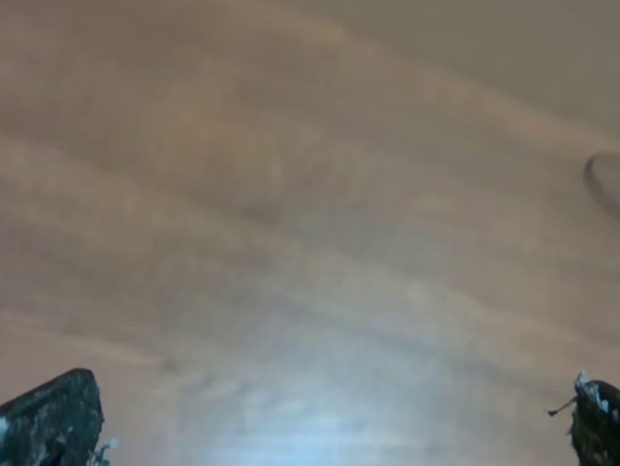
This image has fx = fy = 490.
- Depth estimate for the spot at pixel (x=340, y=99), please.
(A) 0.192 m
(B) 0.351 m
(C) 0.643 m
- (C)
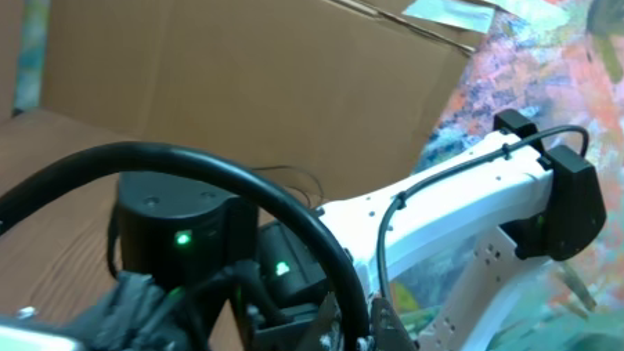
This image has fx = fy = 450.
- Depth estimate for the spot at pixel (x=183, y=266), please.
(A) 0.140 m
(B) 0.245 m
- (B)
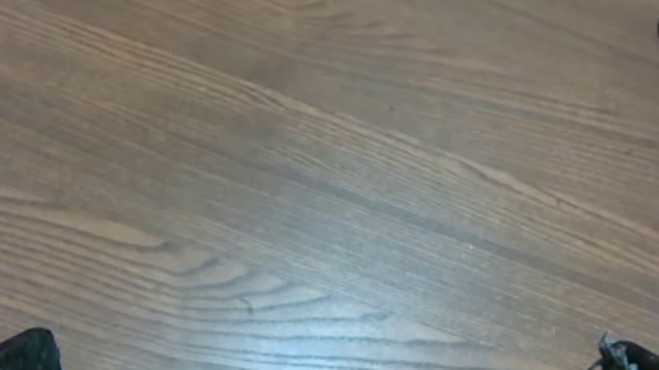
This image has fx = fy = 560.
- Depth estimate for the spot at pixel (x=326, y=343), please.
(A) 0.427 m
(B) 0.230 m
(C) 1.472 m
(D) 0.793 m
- (A)
